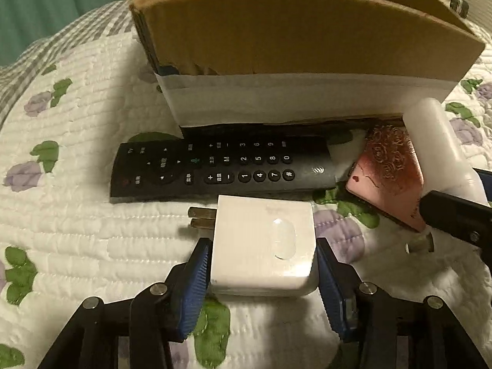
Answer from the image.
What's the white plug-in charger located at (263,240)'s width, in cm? About 4.9 centimetres.
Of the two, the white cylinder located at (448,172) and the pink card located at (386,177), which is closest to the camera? the white cylinder
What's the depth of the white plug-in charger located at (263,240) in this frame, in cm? The camera is 11.2 centimetres from the white plug-in charger located at (263,240).
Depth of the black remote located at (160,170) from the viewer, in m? Roughly 0.142 metres.
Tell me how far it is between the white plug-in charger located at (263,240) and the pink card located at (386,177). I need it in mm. Straight line: 97 millimetres.
